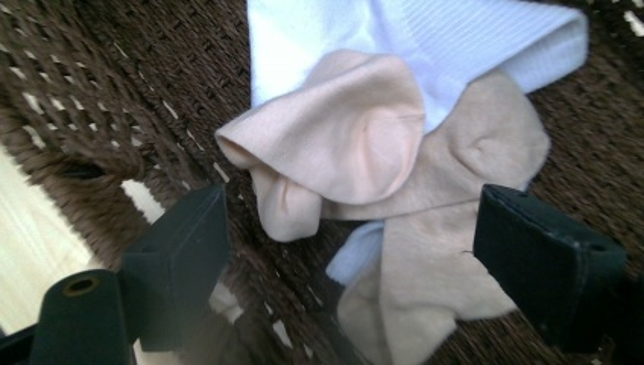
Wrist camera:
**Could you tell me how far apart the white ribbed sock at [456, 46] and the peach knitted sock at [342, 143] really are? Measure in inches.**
about 3.2 inches

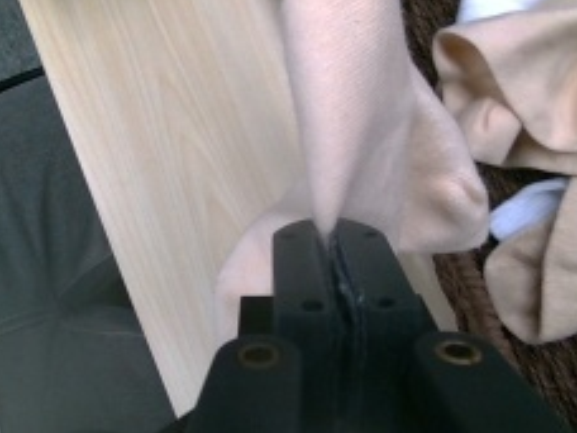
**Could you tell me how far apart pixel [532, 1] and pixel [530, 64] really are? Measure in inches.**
about 2.3 inches

